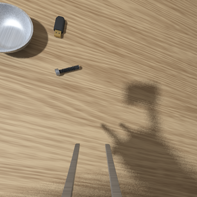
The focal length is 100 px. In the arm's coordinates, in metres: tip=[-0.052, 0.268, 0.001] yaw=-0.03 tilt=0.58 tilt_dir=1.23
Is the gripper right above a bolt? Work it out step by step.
Bolt: pixel (66, 69)
Where the gripper would land: (84, 133)
Gap right in the picture ≈ -0.037 m
Gap up in the picture ≈ 0.112 m
Picture right, in the arm's axes = (cos(yaw), sin(yaw)) = (cos(-0.03), sin(-0.03)) = (1.000, -0.030)
Picture up, in the arm's axes = (-sin(yaw), cos(yaw)) = (0.030, 1.000)
Move = gap right · picture right + gap up · picture up = -0.037 · (1.000, -0.030) + 0.112 · (0.030, 1.000) = (-0.034, 0.113) m
Target = tip + move = (-0.052, 0.268) + (-0.034, 0.113) = (-0.086, 0.381) m
Distance to move = √((-0.034)² + 0.113²) = 0.118 m
Lined up (within 0.02 m)? 0.118 ≥ 0.02, so no
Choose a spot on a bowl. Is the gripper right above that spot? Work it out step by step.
Bowl: pixel (0, 27)
Where the gripper would land: (84, 133)
Gap right in the picture ≈ -0.153 m
Gap up in the picture ≈ 0.180 m
Picture right, in the arm's axes = (cos(yaw), sin(yaw)) = (cos(-0.03), sin(-0.03)) = (1.000, -0.030)
Picture up, in the arm's axes = (-sin(yaw), cos(yaw)) = (0.030, 1.000)
Move = gap right · picture right + gap up · picture up = -0.153 · (1.000, -0.030) + 0.180 · (0.030, 1.000) = (-0.148, 0.185) m
Target = tip + move = (-0.052, 0.268) + (-0.148, 0.185) = (-0.200, 0.453) m
Distance to move = √((-0.148)² + 0.185²) = 0.237 m
Lined up (within 0.02 m)? 0.237 ≥ 0.02, so no
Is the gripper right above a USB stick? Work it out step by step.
USB stick: pixel (59, 26)
Where the gripper would land: (84, 133)
Gap right in the picture ≈ -0.056 m
Gap up in the picture ≈ 0.199 m
Picture right, in the arm's axes = (cos(yaw), sin(yaw)) = (cos(-0.03), sin(-0.03)) = (1.000, -0.030)
Picture up, in the arm's axes = (-sin(yaw), cos(yaw)) = (0.030, 1.000)
Move = gap right · picture right + gap up · picture up = -0.056 · (1.000, -0.030) + 0.199 · (0.030, 1.000) = (-0.050, 0.201) m
Target = tip + move = (-0.052, 0.268) + (-0.050, 0.201) = (-0.102, 0.469) m
Distance to move = √((-0.050)² + 0.201²) = 0.207 m
Lined up (within 0.02 m)? 0.207 ≥ 0.02, so no
